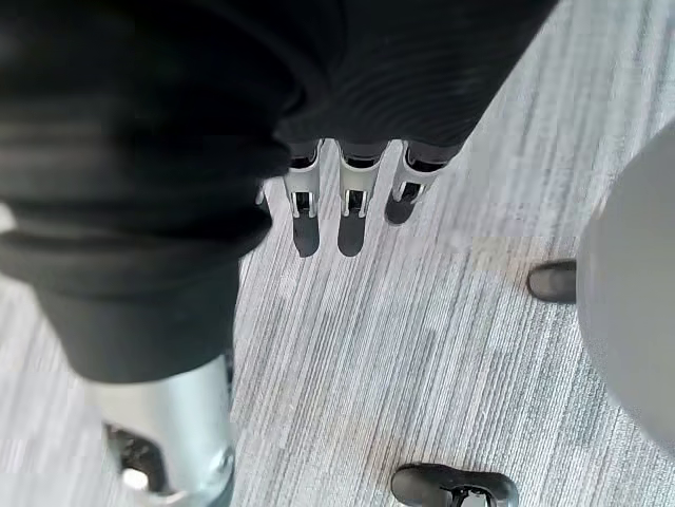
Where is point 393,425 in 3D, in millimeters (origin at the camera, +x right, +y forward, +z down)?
(109, 533, 268)

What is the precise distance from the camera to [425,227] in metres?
0.557

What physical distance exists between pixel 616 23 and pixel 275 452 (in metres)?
0.926

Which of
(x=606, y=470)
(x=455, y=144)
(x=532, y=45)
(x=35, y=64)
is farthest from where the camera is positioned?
(x=532, y=45)

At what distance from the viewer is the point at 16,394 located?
918 mm

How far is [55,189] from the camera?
1.74 inches

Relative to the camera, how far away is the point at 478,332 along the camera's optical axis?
512mm

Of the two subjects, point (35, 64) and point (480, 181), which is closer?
point (35, 64)

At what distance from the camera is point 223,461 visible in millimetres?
65

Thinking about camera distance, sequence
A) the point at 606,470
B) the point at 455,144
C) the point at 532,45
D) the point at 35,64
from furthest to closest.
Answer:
1. the point at 532,45
2. the point at 606,470
3. the point at 455,144
4. the point at 35,64

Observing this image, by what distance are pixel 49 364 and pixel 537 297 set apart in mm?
1178

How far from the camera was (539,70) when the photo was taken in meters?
0.525

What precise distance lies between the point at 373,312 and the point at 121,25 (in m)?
0.552

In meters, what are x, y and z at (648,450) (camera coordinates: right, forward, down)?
(0.451, 0.435, 0.263)

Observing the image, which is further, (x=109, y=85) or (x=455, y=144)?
(x=455, y=144)

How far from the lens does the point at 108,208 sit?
0.046 meters

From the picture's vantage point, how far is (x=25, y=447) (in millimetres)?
862

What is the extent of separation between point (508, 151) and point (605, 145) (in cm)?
13.2

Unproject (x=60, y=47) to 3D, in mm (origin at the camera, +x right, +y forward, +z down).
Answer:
(-31, 36, -25)

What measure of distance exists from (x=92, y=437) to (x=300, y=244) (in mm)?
915

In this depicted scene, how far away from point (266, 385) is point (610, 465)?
0.556 metres

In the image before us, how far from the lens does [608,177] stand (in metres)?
0.473

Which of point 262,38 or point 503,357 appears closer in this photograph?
point 262,38
